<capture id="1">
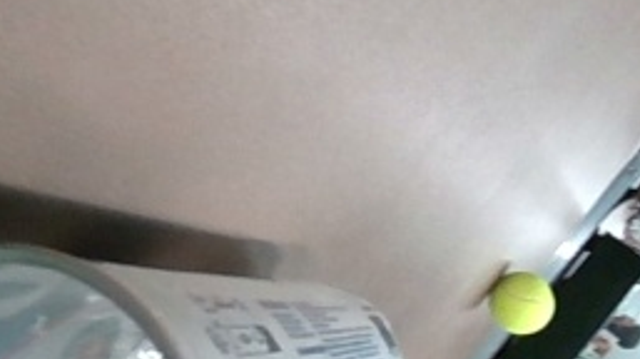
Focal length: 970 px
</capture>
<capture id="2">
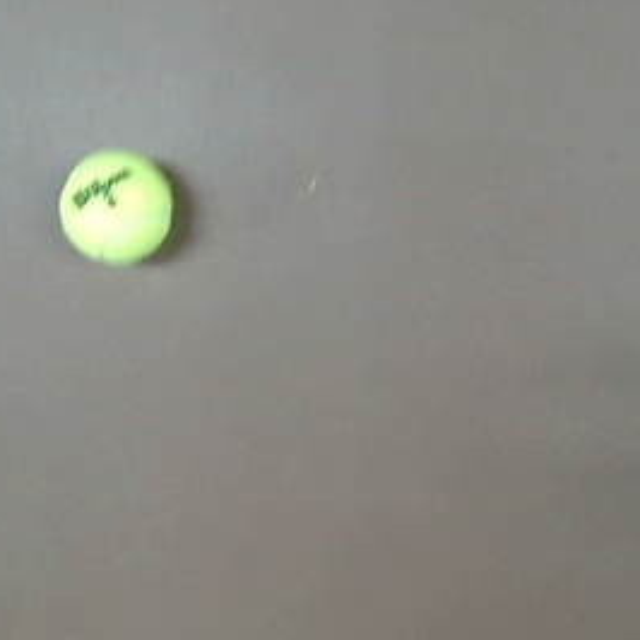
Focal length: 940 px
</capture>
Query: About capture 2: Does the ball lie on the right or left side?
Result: left
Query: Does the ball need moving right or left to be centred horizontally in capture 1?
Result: left
